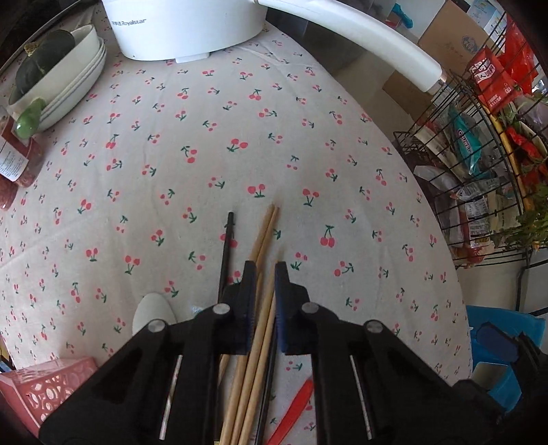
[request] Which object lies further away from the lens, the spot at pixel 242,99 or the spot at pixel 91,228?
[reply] The spot at pixel 242,99
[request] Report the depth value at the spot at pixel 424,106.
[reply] 23.5 inches
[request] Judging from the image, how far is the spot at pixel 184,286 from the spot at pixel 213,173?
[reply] 3.5 inches
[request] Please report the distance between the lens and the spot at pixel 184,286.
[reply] 5.3 inches
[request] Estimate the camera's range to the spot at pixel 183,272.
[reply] 5.4 inches
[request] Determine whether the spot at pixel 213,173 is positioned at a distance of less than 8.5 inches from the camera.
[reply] Yes
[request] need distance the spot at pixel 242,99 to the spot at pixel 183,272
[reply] 6.4 inches
